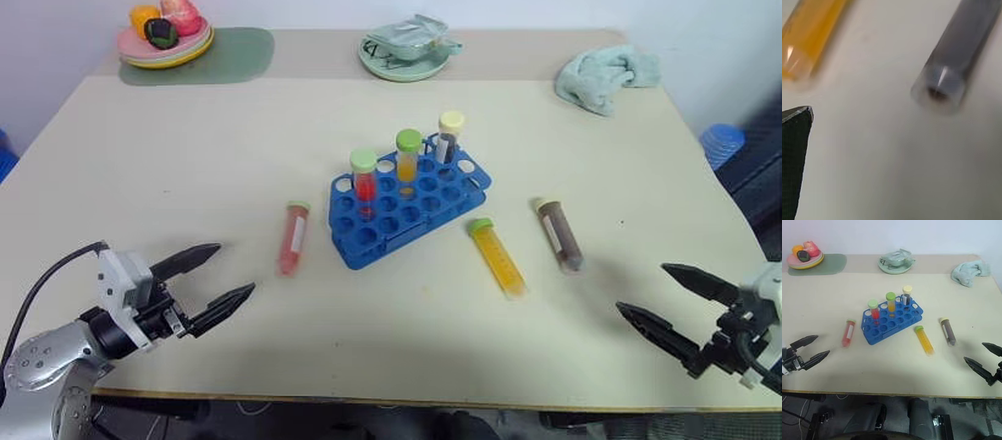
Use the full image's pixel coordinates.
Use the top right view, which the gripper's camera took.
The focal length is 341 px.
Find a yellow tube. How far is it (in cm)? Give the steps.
Position in the image: (812, 13)
Edge pixels: (796, 3), (836, 24)
Span in pixels = √((836 − 796)² + (24 − 3)²) = 45 px
Physical span ≈ 3.0 cm
Depth = focal length × physical span ÷ span in pixels = 341 × 3.0 ÷ 45 = 22.7 cm
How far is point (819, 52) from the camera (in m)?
0.220
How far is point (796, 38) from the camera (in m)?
0.211
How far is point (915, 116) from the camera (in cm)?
20.7
